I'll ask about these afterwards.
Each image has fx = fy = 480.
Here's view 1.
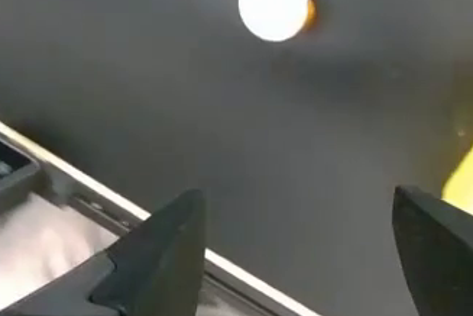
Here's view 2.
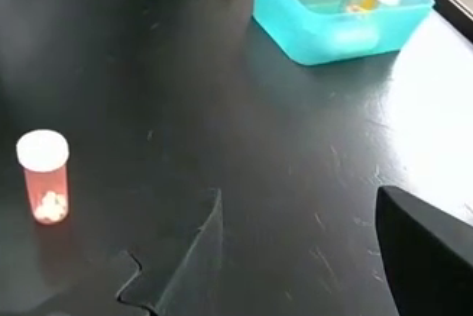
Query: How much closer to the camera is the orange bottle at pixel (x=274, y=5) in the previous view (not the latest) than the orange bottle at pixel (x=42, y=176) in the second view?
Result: 80 mm
